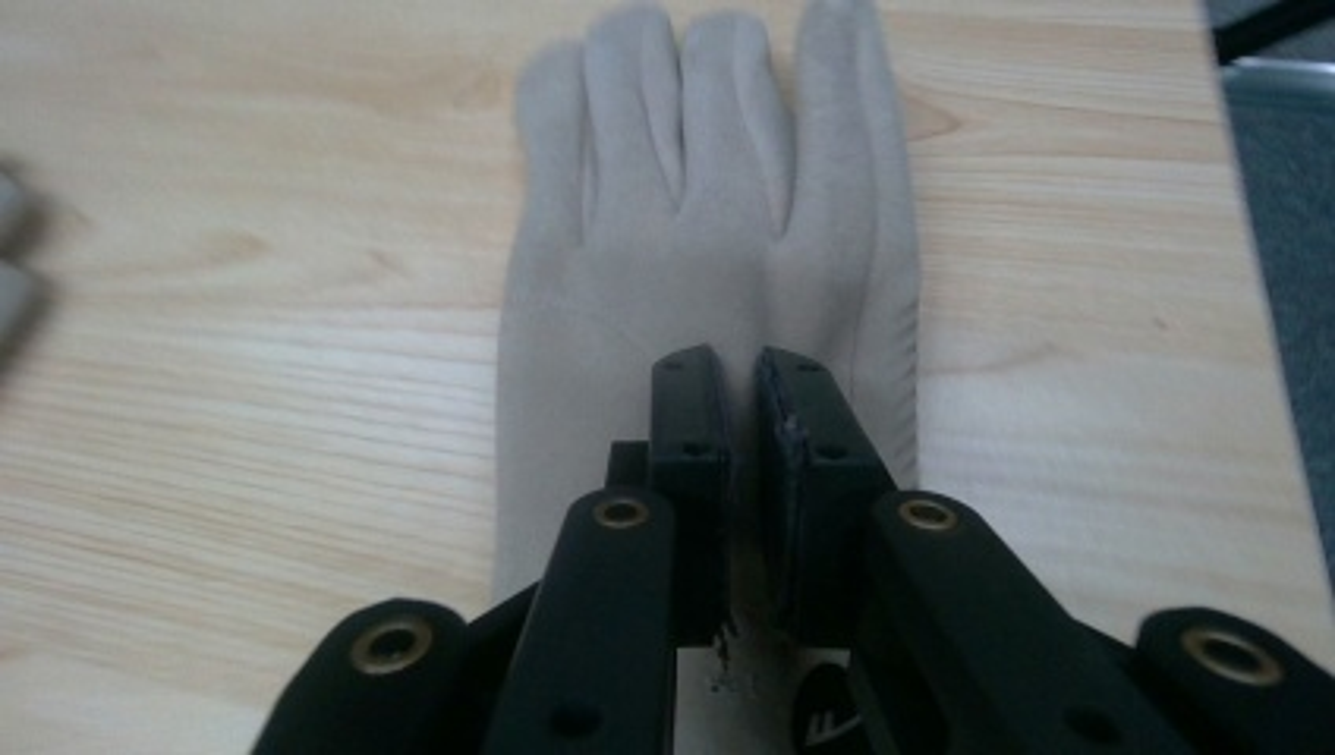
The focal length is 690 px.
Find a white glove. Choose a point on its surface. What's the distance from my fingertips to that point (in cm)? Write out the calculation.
Where the fingertips would meet: at (720, 416), depth ≈ 11.2 cm
White glove: at (716, 228), depth ≈ 13.9 cm
Ahead = object depth − fingertip depth = 13.9 − 11.2 = 2.7 cm
Right of the fingertips ≈ 0.1 cm
Down from the fingertips ≈ -3.7 cm
Straight-line distance = √(ahead² + right² + down²) = √(2.7² + 0.1² + (-3.7)²) = 4.6 cm
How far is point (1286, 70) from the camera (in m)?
0.948
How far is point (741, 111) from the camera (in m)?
0.160
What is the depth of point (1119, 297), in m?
0.142
